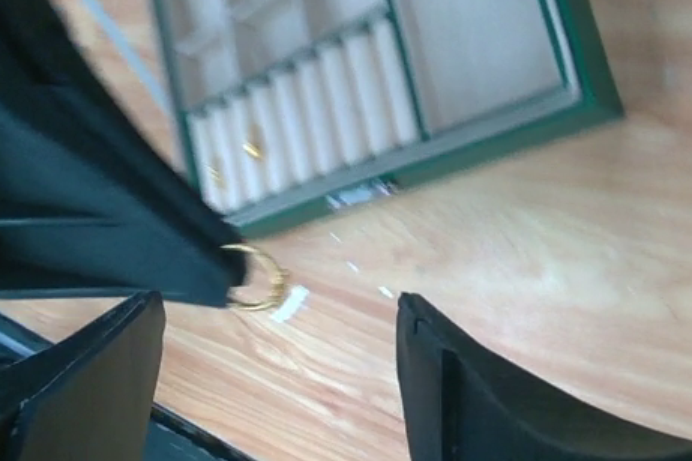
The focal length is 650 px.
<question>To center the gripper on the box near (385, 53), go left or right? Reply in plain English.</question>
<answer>I'd say right.</answer>
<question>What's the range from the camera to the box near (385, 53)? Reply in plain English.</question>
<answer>Around 30.8 cm.</answer>
